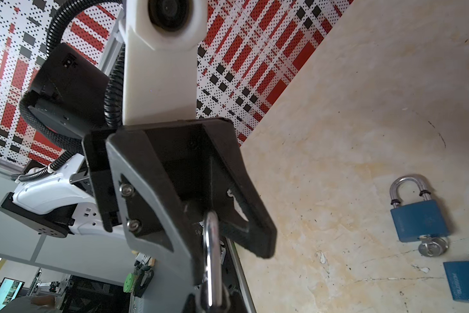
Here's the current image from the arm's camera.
Operator: Would a stick that only spans the distance from the camera to the padlock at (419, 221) be long enough to touch the silver metal bar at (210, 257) from the camera?
Robot: yes
Operator: Suppose the robot is aiming for the silver metal bar but is positioned above the padlock by mistake. To fix this, should it move right or left?
Robot: left
Operator: Ignoring the half of the frame that the padlock is missing from, which half remains to look at, right or left?
Robot: right
Operator: If an ultrasonic sensor beside the lens pinged both, which echo would return first: the silver metal bar or the padlock?
Robot: the silver metal bar
